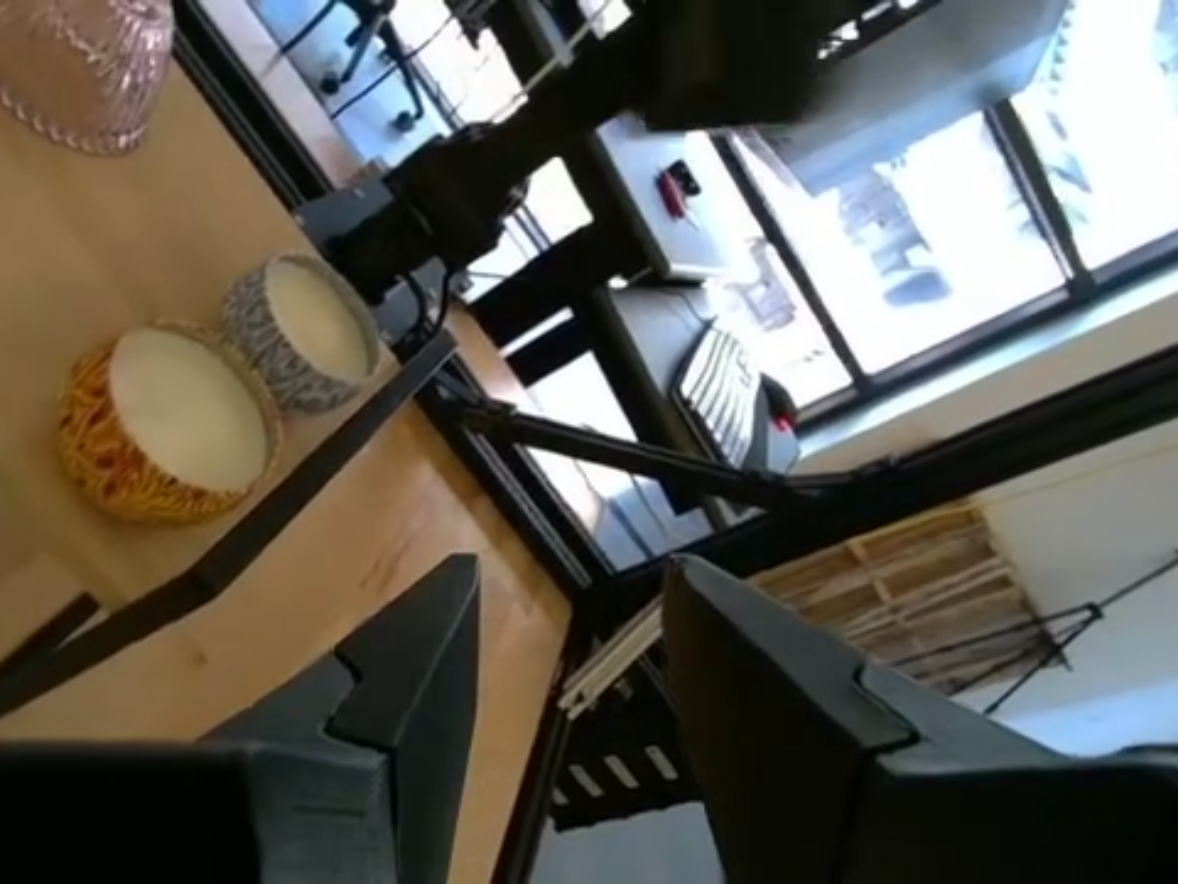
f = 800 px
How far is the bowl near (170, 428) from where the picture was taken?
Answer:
~227 millimeters
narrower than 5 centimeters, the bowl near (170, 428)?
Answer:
no
